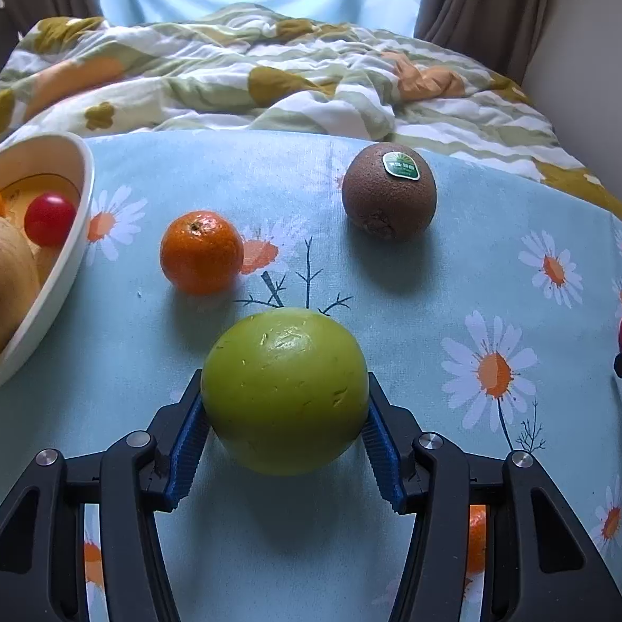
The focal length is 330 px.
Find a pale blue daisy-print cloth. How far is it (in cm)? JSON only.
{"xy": [483, 325], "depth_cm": 14.4}
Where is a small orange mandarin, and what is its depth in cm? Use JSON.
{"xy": [201, 253], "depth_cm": 12.7}
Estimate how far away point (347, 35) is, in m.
0.690
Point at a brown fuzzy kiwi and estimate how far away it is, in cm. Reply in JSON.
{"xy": [389, 206], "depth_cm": 14.0}
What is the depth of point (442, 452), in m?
0.070
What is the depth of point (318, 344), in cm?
8.7
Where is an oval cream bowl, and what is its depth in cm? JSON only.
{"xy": [45, 154], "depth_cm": 17.1}
